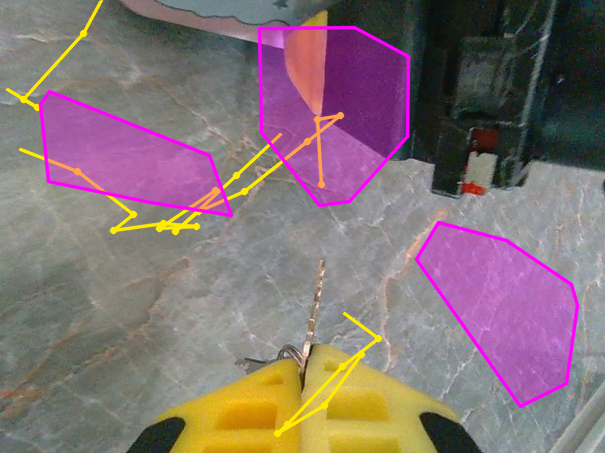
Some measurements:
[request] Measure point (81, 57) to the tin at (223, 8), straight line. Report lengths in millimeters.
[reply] 59
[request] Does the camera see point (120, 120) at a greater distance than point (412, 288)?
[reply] Nope.
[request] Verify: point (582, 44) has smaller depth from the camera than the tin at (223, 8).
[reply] Yep.
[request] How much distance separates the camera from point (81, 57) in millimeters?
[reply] 148
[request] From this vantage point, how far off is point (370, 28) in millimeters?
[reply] 122
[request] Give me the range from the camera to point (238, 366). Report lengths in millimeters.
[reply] 165
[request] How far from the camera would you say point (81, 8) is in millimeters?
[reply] 151
